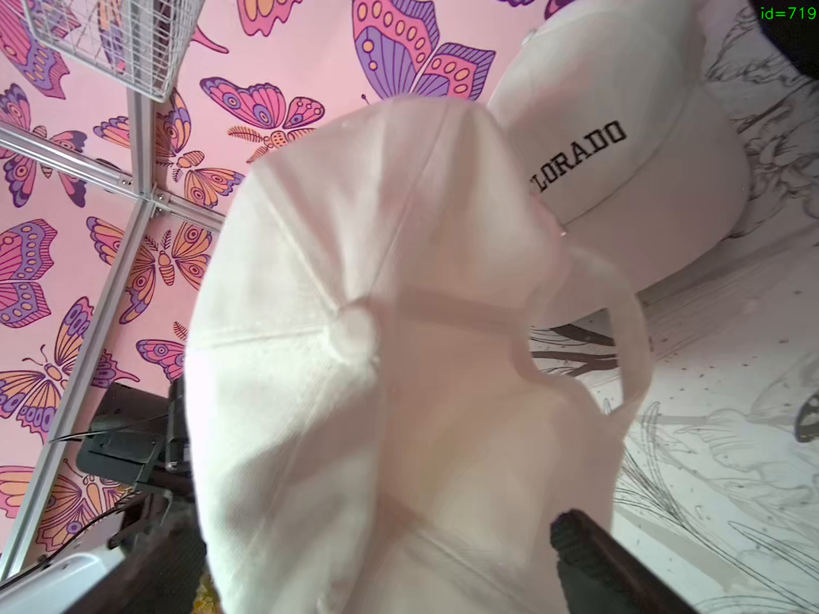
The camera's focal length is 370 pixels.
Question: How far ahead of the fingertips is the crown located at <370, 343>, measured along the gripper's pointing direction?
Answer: 0.6 in.

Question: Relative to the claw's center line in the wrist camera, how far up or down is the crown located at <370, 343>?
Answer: Up 1.7 in.

